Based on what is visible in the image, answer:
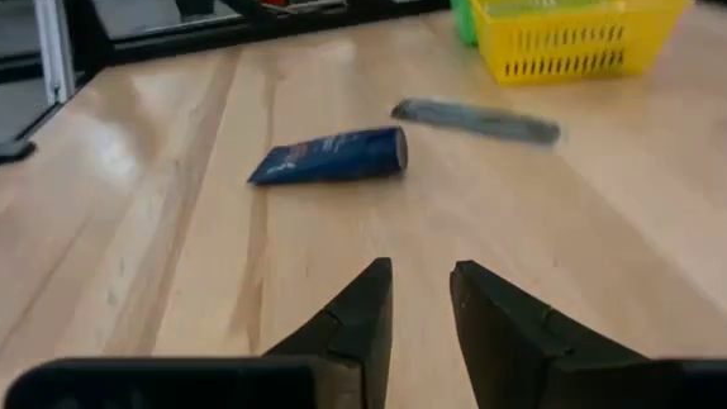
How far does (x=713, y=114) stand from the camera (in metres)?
0.28

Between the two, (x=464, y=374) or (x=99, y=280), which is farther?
(x=99, y=280)

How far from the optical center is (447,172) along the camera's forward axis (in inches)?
10.33

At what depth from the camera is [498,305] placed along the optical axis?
0.07 m

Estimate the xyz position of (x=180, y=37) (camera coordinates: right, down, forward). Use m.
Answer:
(-0.236, -0.216, 0.540)

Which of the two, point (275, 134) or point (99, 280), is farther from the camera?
point (275, 134)

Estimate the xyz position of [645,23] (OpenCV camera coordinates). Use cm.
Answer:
(21.9, -14.1, 30.9)

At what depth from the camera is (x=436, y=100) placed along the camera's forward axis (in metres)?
0.34

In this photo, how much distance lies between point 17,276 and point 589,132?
0.36 m

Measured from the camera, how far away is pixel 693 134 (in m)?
0.26

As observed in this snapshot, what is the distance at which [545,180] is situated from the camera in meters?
0.24

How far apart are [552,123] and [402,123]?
0.11 m

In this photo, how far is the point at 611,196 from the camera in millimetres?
224

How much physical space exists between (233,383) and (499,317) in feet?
0.17

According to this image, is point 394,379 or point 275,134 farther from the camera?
point 275,134

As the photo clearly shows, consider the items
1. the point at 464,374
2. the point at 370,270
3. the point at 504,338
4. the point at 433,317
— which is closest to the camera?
the point at 504,338

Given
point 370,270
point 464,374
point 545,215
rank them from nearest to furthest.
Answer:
point 370,270 → point 464,374 → point 545,215

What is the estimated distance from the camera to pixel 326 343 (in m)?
0.06

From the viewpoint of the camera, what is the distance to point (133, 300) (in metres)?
0.21

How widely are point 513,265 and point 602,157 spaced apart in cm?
11.4

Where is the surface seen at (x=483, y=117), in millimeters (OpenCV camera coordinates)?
(91, -66, 310)

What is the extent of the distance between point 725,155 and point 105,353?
0.35 m

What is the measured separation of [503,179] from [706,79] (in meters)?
0.22
